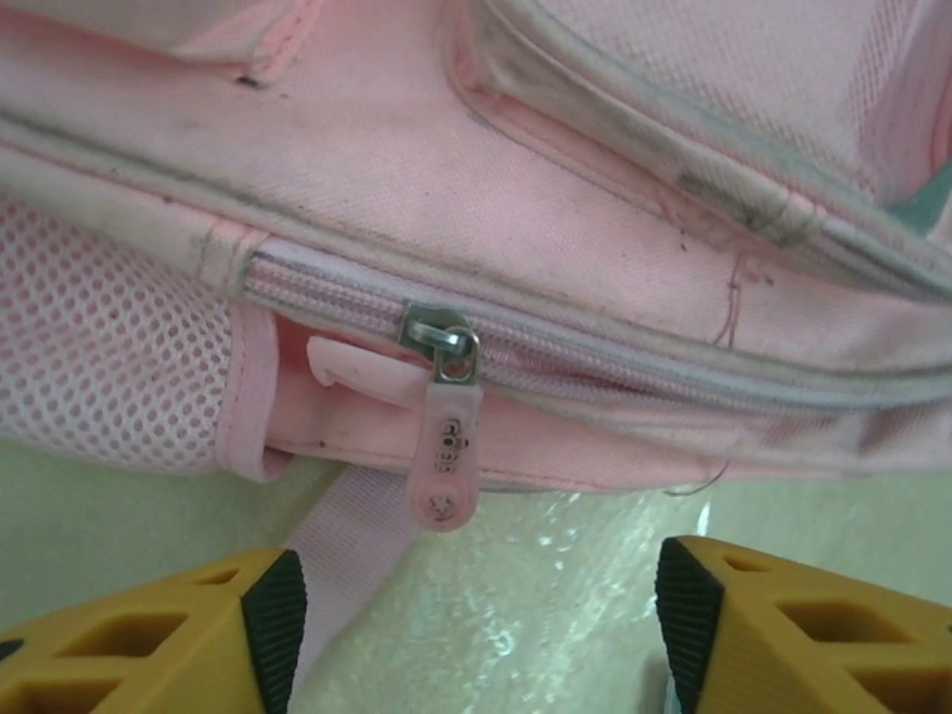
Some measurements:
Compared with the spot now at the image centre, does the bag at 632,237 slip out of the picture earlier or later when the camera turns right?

later

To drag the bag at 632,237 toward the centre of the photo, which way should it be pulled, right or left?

left

